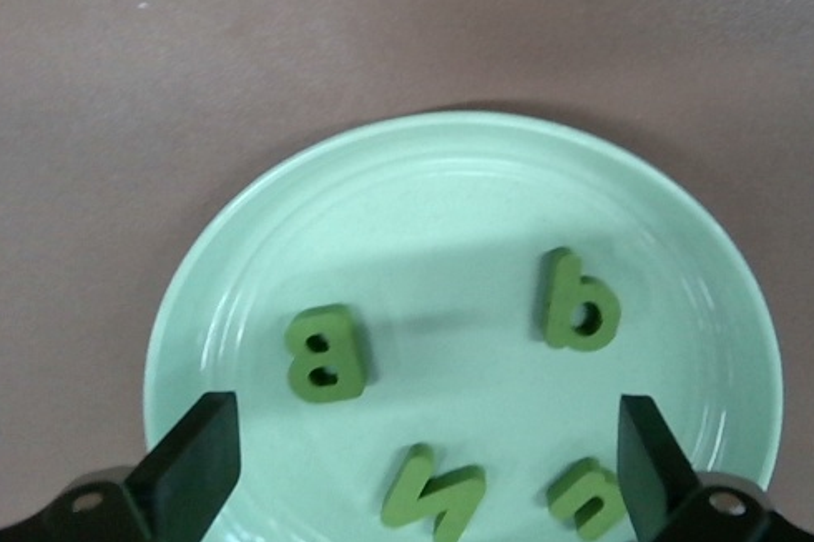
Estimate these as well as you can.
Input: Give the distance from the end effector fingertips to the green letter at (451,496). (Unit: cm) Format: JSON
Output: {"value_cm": 7.7}
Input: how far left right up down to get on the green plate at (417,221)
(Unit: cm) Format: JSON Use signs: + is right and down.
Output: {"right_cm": -0.6, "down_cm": -4.6}
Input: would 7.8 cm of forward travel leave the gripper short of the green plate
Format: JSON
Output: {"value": false}
